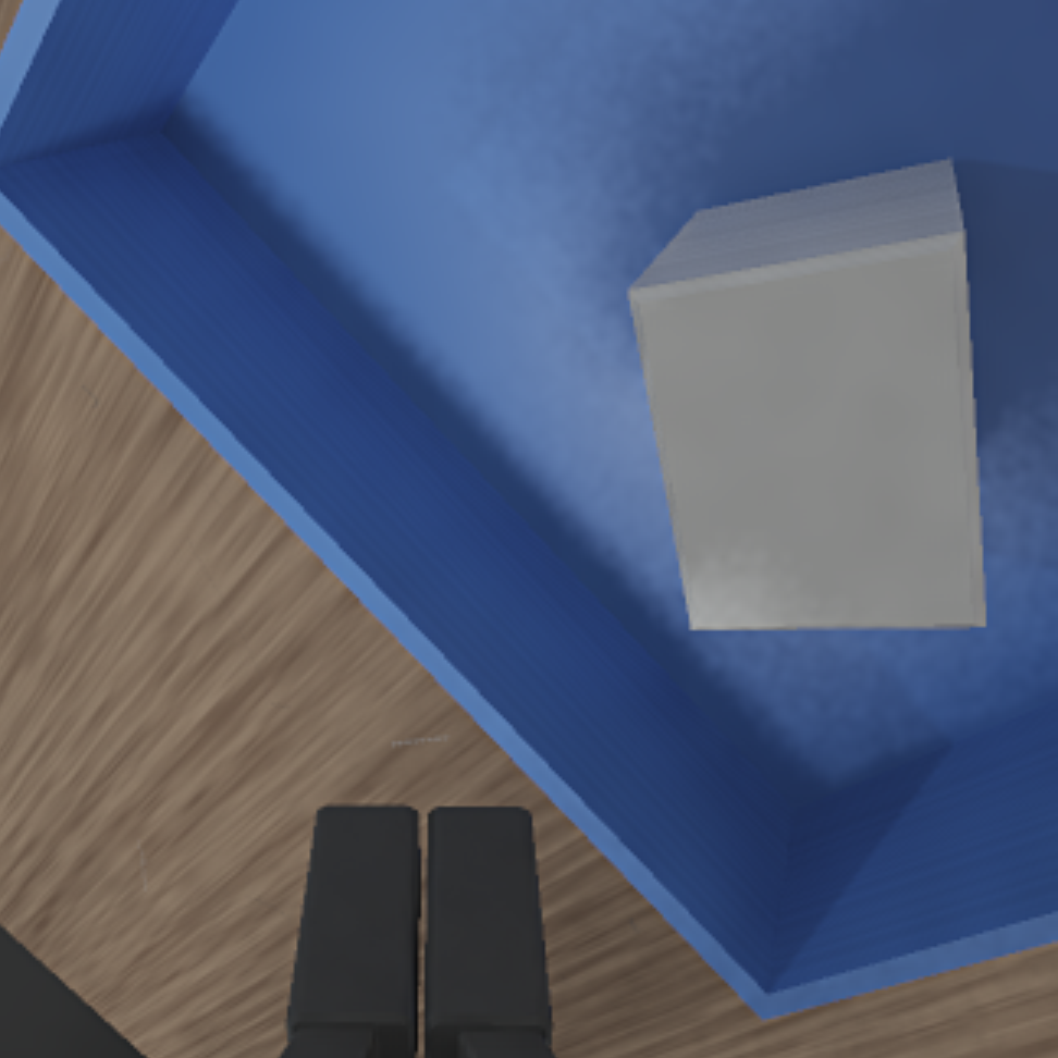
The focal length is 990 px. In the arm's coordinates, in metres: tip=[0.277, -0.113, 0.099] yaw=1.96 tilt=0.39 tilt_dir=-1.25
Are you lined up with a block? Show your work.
Block: pixel (817, 406)
Going straight down, the gripper lands at: (635, 472)
Offset right in the image ≈ 0.027 m
Offset up in the image ≈ 0.034 m
Image right, in the arm's axes = (cos(yaw), sin(yaw)) = (cos(1.96), sin(1.96)) = (-0.379, 0.925)
Image up, in the arm's axes = (-sin(yaw), cos(yaw)) = (-0.925, -0.379)
Move = offset right × image right + offset up × image up = 0.027 × (-0.379, 0.925) + 0.034 × (-0.925, -0.379) = (-0.042, 0.012) m
New position = tip + move = (0.277, -0.113) + (-0.042, 0.012) = (0.235, -0.101) m
Distance to move = √((-0.042)² + 0.012²) = 0.044 m
Lined up (within 0.02 m)? 0.044 ≥ 0.02, so no
